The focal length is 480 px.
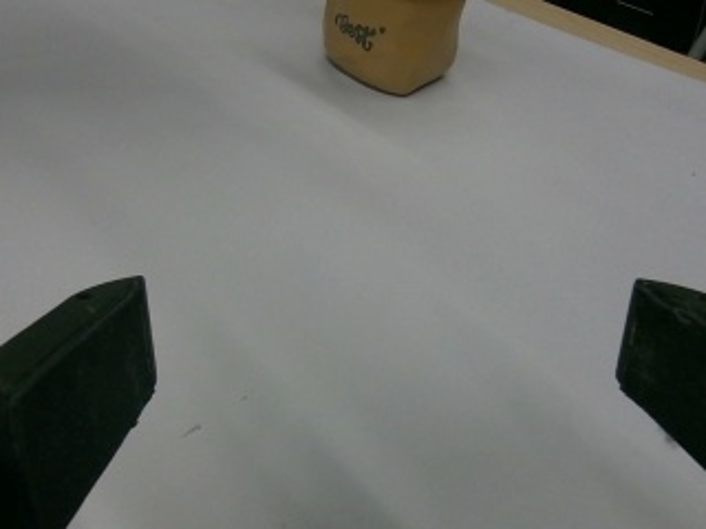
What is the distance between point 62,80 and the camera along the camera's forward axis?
281mm

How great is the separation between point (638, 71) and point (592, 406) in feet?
0.892

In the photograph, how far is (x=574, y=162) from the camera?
26.1 centimetres

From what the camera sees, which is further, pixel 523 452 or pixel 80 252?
pixel 80 252

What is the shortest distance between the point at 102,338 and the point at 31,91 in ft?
0.887

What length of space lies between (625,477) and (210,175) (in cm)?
20.9

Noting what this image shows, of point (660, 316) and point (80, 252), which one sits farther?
point (80, 252)

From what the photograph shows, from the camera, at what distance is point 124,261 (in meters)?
0.196

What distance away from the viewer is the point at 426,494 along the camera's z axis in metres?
0.146

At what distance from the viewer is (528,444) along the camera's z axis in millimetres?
159

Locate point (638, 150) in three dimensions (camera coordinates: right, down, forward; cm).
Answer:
(16.1, -6.4, 27.2)

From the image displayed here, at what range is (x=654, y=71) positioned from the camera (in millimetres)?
335

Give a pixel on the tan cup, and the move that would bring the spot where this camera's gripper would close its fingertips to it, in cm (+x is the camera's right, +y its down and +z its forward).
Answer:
(391, 38), offset (1.5, -13.2, 15.2)

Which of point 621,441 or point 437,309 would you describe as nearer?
point 621,441

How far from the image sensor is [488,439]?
6.25 inches

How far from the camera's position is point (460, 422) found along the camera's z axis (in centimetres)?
16.2

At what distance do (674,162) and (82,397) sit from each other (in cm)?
30.5

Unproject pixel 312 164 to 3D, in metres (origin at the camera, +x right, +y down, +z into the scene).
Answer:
(-0.021, -0.051, 0.246)
